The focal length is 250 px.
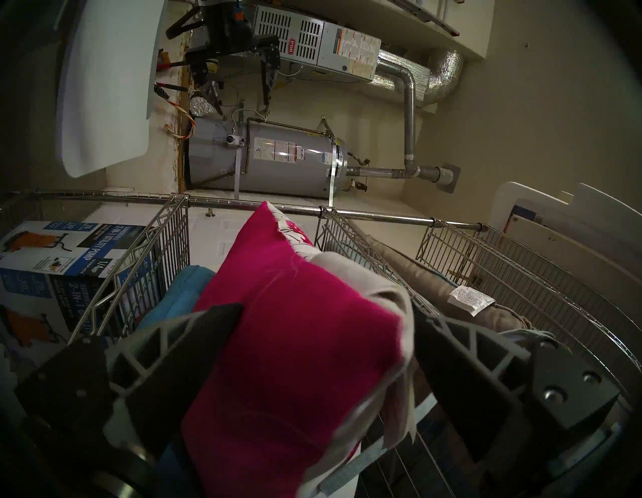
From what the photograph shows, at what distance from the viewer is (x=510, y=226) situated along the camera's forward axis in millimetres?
756

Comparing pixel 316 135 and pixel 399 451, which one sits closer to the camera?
pixel 399 451

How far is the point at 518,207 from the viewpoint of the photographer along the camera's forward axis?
76.4 centimetres

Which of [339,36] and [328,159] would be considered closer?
[339,36]

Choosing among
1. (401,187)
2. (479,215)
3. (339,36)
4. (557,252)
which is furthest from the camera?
(401,187)

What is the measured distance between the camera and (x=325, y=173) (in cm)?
227.6

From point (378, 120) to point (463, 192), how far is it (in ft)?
4.035

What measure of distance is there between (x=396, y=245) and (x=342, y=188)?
3.204 feet

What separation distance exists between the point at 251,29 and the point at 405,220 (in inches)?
23.39

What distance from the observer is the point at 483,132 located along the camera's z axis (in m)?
2.071

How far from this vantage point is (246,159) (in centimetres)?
200.3

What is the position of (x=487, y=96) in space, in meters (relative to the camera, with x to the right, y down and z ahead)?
(1.606, -1.380, 2.000)

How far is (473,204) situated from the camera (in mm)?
2176

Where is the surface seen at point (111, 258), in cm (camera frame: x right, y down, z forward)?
(-31.9, 2.6, 33.7)

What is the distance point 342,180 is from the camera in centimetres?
237.8

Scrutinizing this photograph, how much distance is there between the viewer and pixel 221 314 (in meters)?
0.094

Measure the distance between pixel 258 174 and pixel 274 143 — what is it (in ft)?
0.979
